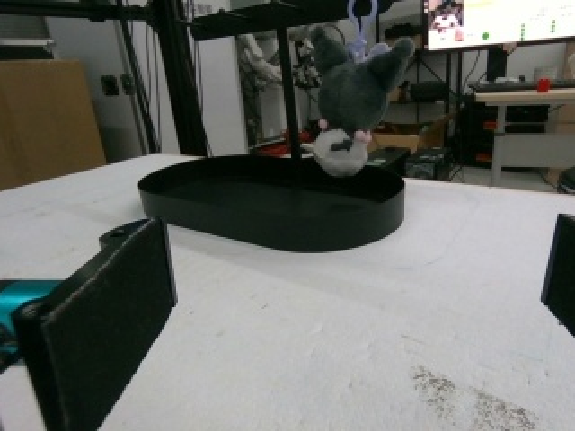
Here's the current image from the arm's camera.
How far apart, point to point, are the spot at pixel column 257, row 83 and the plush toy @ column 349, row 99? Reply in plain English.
A string stretched from the spot at pixel column 257, row 83 to the plush toy @ column 349, row 99 would measure 2.73 meters.
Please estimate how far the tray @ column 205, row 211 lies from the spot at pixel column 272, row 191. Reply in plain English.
The real-world distance between the tray @ column 205, row 211 and the spot at pixel column 272, row 191 is approximately 0.13 meters.
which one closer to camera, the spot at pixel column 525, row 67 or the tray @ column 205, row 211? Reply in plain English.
Comparing how far the spot at pixel column 525, row 67 and the tray @ column 205, row 211 are from the camera, the nearer is the tray @ column 205, row 211.
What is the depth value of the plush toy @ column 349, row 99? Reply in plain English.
The z-distance from the camera to the plush toy @ column 349, row 99 is 0.35 meters.
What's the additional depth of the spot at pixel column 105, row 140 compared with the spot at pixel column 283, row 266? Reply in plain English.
Along the optical axis, the spot at pixel column 105, row 140 is offset behind the spot at pixel column 283, row 266 by 2.14 meters.
